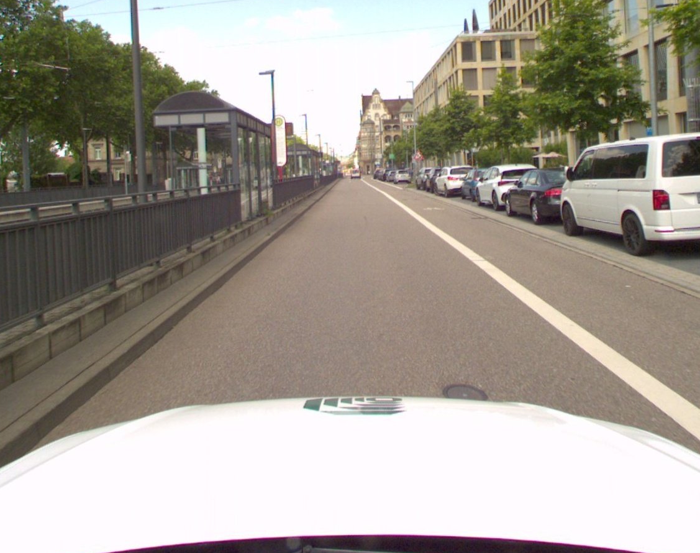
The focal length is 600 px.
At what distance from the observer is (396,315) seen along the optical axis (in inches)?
260

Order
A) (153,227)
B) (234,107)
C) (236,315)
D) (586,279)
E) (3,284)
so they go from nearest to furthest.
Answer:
(3,284)
(236,315)
(153,227)
(586,279)
(234,107)

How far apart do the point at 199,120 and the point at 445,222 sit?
790 centimetres

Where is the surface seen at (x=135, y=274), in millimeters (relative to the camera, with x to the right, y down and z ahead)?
(-2504, -36, 7088)

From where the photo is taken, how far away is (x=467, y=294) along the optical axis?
7639 millimetres

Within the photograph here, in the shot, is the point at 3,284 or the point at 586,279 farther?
the point at 586,279

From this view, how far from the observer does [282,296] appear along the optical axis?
298 inches

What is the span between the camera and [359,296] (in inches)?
298

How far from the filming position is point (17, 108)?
39621 mm

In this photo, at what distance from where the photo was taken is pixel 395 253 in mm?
11119

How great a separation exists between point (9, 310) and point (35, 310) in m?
0.33

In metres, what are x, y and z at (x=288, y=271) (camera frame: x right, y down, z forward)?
(-0.96, -0.11, 9.47)

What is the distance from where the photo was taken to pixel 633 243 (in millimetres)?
9767

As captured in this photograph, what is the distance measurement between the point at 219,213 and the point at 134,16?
14.1 feet

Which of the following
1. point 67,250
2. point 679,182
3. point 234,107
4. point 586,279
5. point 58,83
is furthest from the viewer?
point 58,83

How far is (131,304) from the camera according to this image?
6.37 metres

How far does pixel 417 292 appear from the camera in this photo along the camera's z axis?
7713 mm

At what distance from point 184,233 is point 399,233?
6.92 metres

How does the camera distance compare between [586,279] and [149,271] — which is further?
[586,279]

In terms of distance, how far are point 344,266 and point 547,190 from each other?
7.33 meters

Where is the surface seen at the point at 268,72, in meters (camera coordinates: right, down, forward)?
(-2.82, -6.85, 19.72)

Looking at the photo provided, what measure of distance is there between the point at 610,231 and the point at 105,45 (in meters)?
46.0

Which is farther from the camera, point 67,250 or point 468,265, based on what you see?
point 468,265
